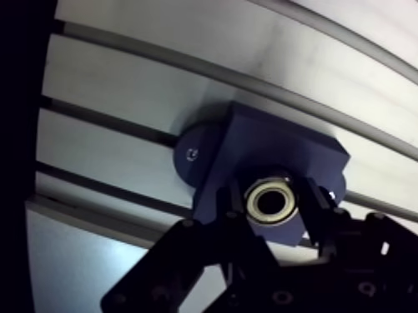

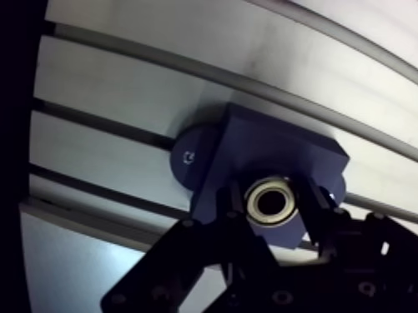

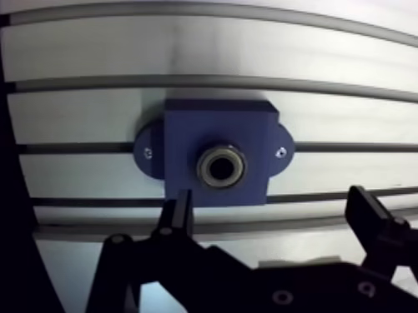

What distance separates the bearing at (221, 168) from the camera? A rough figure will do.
216 millimetres
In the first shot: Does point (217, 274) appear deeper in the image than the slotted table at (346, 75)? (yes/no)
Yes
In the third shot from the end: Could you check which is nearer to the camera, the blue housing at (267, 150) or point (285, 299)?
Point (285, 299)
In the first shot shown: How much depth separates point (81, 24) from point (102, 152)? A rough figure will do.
32 millimetres
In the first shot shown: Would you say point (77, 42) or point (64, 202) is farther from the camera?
Point (64, 202)
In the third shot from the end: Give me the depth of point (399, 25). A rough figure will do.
162 millimetres
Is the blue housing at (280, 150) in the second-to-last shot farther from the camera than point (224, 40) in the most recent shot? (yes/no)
No
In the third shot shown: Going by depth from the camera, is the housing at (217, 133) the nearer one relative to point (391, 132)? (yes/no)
Yes
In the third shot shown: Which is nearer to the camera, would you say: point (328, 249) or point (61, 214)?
Point (61, 214)
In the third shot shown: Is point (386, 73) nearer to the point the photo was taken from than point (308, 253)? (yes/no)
Yes
